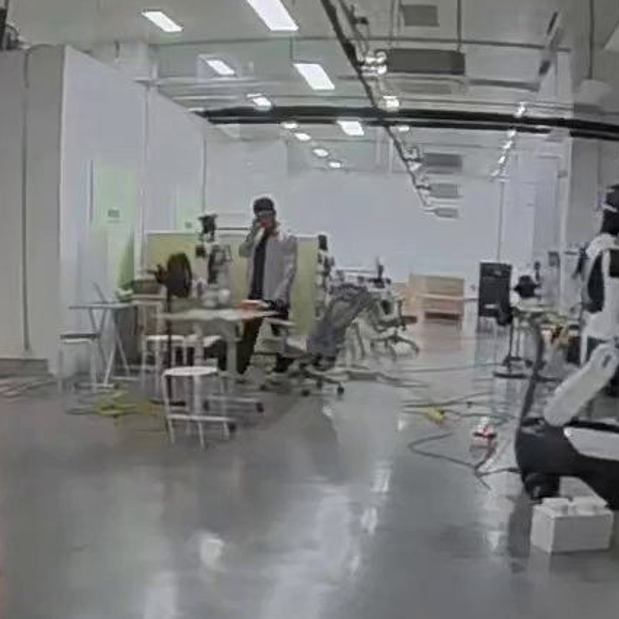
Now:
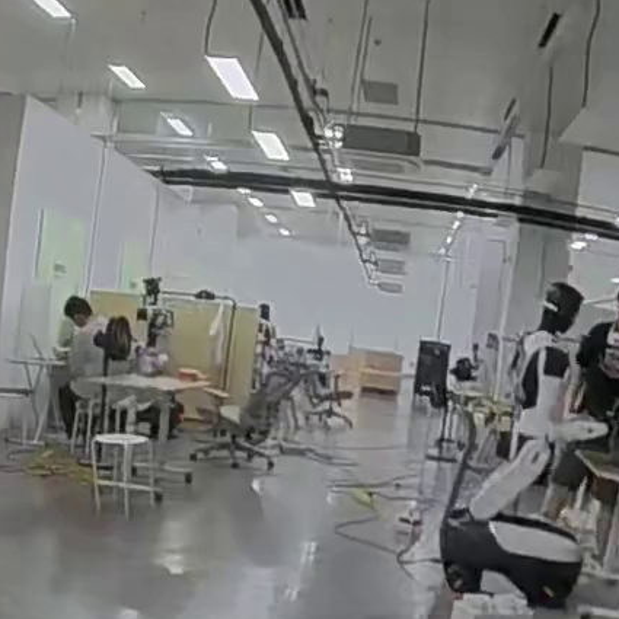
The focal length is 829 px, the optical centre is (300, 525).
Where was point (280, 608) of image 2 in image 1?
[360, 524]
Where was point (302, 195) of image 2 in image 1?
[350, 125]
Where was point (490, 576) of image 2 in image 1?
[567, 480]
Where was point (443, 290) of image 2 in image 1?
[499, 210]
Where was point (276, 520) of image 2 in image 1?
[349, 442]
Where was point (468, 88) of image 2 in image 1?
[507, 4]
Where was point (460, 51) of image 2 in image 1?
out of view
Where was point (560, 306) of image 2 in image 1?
out of view
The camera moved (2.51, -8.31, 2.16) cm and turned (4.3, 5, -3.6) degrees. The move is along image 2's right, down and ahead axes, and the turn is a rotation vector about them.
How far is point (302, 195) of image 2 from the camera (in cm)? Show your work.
Same point in image 1: (350, 125)
Lens distortion: too large to triangulate
Depth ~ 690.9 cm
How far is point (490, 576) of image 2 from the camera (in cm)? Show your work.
Same point in image 1: (567, 480)
Lens distortion: too large to triangulate
Depth ~ 382.7 cm
